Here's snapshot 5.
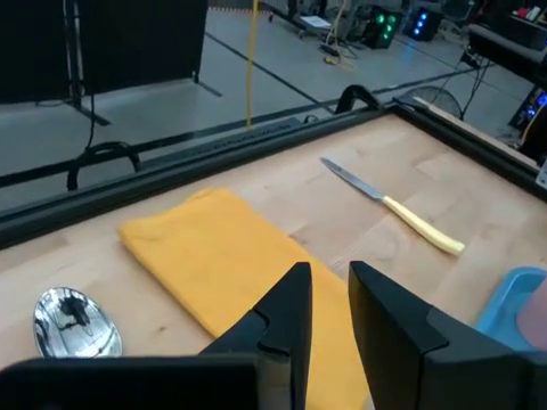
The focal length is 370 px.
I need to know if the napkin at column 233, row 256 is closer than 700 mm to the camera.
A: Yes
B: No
A: Yes
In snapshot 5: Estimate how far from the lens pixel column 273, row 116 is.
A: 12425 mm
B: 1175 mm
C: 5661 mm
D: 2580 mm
D: 2580 mm
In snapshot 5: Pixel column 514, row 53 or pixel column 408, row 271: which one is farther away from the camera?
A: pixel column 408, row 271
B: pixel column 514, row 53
B: pixel column 514, row 53
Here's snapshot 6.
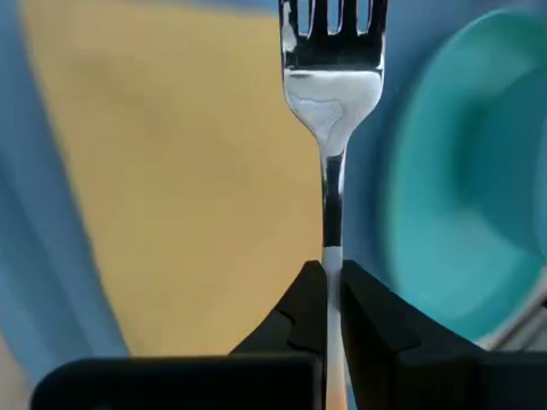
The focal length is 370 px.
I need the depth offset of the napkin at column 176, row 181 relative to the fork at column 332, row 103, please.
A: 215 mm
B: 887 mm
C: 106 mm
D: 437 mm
C: 106 mm
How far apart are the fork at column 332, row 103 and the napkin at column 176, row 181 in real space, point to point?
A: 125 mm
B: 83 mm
A: 125 mm
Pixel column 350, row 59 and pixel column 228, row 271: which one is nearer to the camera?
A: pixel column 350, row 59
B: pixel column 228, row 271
A: pixel column 350, row 59
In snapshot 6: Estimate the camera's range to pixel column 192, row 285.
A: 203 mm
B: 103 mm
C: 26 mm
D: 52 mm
A: 203 mm
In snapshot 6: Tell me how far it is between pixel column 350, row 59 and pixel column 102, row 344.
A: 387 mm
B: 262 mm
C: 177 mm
C: 177 mm
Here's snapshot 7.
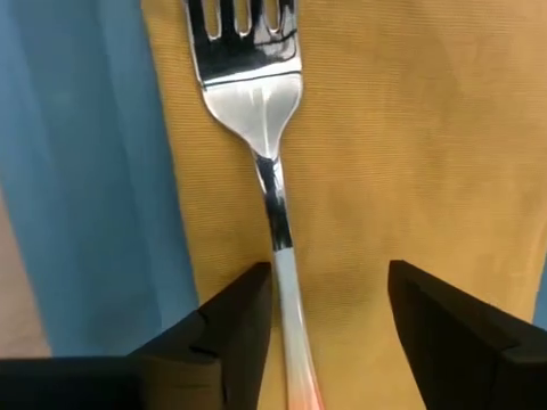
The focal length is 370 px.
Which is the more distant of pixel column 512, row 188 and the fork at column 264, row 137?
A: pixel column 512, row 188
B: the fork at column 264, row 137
A: pixel column 512, row 188
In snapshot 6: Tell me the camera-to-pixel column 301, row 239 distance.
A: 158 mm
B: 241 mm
B: 241 mm
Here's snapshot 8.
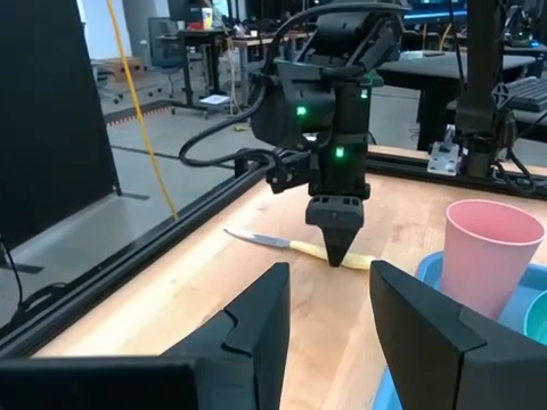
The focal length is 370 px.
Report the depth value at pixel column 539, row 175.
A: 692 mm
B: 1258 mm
A: 692 mm
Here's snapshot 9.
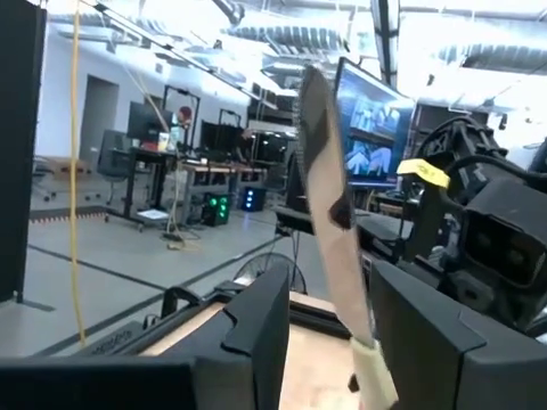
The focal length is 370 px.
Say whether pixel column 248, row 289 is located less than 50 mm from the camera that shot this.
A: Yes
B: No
B: No
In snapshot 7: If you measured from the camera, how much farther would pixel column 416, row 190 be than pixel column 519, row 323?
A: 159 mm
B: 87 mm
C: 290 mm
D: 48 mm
D: 48 mm
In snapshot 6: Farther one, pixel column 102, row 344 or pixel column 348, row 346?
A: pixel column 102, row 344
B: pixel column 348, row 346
A: pixel column 102, row 344
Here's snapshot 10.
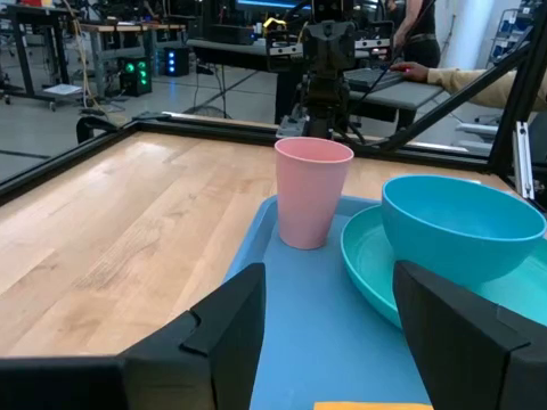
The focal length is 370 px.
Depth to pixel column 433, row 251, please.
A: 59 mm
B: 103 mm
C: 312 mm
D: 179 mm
C: 312 mm
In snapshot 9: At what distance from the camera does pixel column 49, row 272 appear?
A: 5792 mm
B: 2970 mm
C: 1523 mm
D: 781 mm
B: 2970 mm
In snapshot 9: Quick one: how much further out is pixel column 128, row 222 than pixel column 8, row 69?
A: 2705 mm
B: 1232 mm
A: 2705 mm
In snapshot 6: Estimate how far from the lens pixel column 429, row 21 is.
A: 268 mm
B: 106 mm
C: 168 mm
A: 268 mm
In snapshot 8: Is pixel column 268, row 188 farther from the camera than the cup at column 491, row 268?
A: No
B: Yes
B: Yes
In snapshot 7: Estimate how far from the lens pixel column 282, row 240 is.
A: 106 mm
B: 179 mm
A: 106 mm
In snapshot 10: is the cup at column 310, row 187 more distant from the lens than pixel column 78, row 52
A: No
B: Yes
A: No
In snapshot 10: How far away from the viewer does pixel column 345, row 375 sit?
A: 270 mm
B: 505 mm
A: 270 mm
